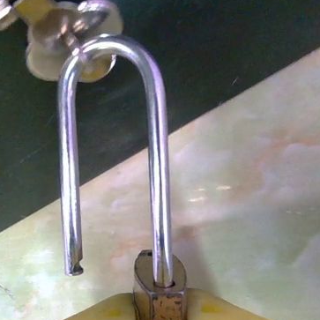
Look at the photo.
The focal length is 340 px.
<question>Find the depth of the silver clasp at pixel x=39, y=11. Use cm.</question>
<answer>Estimated at 7.2 cm.</answer>
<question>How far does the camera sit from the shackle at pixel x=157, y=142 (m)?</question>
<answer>That's 0.077 m.</answer>
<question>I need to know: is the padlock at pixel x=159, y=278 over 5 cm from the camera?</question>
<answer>Yep.</answer>
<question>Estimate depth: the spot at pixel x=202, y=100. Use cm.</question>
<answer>I'd estimate 11.7 cm.</answer>
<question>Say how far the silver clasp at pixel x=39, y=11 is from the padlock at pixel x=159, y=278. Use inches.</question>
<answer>They're about 2.5 in apart.</answer>
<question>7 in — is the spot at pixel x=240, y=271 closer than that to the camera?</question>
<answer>Yep.</answer>
